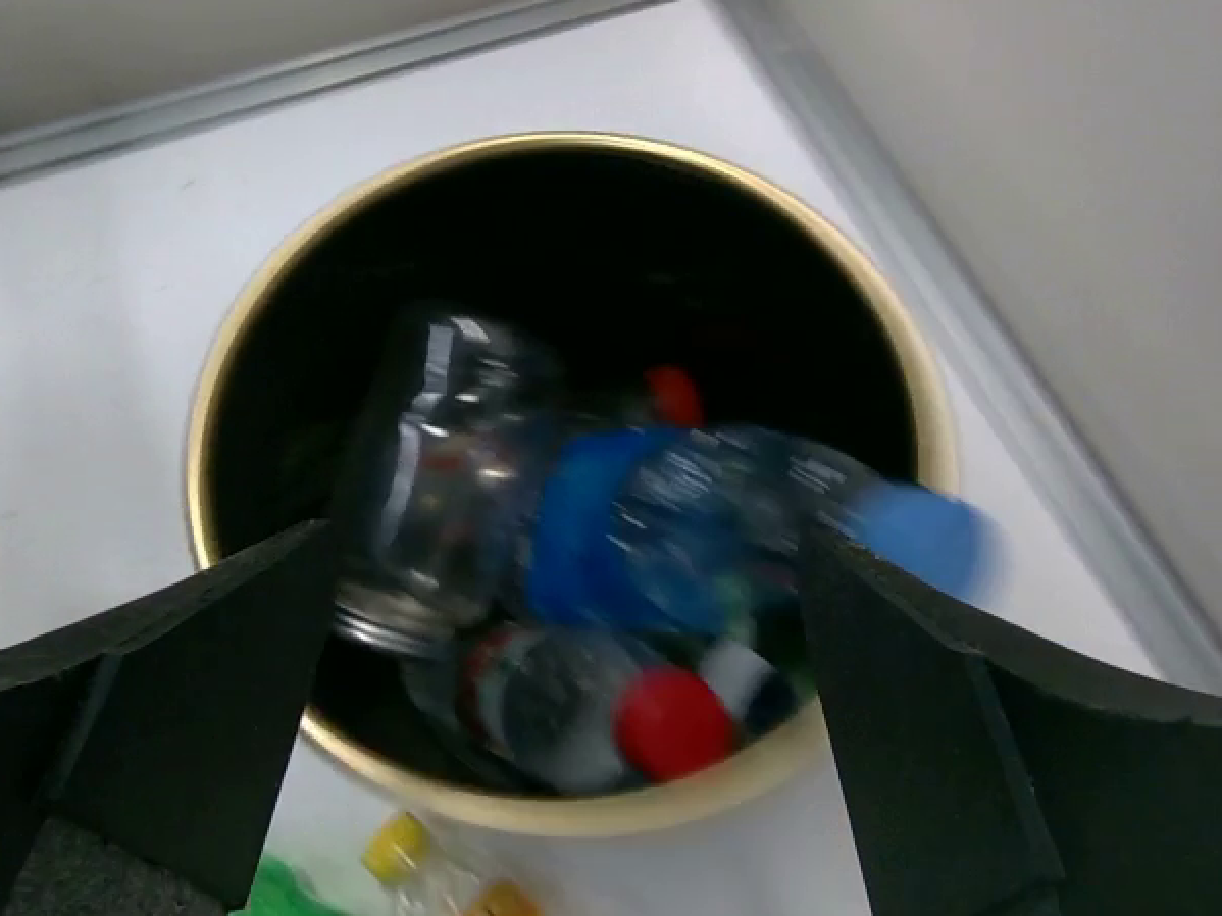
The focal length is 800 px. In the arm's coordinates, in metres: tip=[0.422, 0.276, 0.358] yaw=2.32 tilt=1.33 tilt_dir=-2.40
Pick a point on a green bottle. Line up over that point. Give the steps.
Green bottle: pixel (280, 904)
Where the gripper would land: (563, 677)
Offset right in the image ≈ -0.131 m
Offset up in the image ≈ -0.082 m
Image right, in the arm's axes = (cos(yaw), sin(yaw)) = (cos(2.32), sin(2.32)) = (-0.681, 0.732)
Image up, in the arm's axes = (-sin(yaw), cos(yaw)) = (-0.732, -0.681)
Move = offset right × image right + offset up × image up = -0.131 × (-0.681, 0.732) + (-0.082) × (-0.732, -0.681) = (0.149, -0.040) m
New position = tip + move = (0.422, 0.276) + (0.149, -0.040) = (0.571, 0.236) m
Length of the move = √(0.149² + (-0.040)²) = 0.154 m
Lined up to begin with (within 0.02 m)? 0.154 ≥ 0.02, so no
